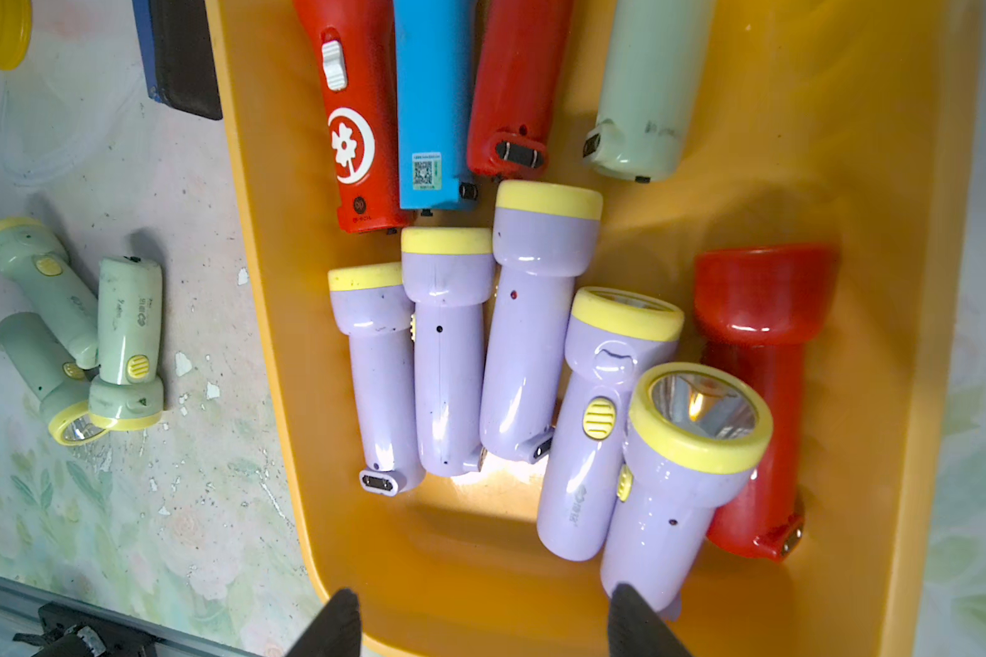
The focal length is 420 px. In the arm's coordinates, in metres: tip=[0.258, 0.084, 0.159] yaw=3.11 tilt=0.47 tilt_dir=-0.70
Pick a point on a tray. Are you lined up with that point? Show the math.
Tray: at (915, 300)
Going straight down, the gripper lands at: (564, 438)
Error right in the image ~ 0.102 m
Error up in the image ~ 0.063 m
Image right, in the arm's axes = (cos(yaw), sin(yaw)) = (cos(3.11), sin(3.11)) = (-1.000, 0.032)
Image up, in the arm's axes = (-sin(yaw), cos(yaw)) = (-0.032, -1.000)
Move = error right * image right + error up * image up = 0.102 * (-1.000, 0.032) + 0.063 * (-0.032, -1.000) = (-0.104, -0.060) m
New position = tip + move = (0.258, 0.084) + (-0.104, -0.060) = (0.154, 0.024) m
Distance to move = sqrt((-0.104)**2 + (-0.060)**2) = 0.120 m
Lined up (within 0.02 m)? 0.120 >= 0.02, so no
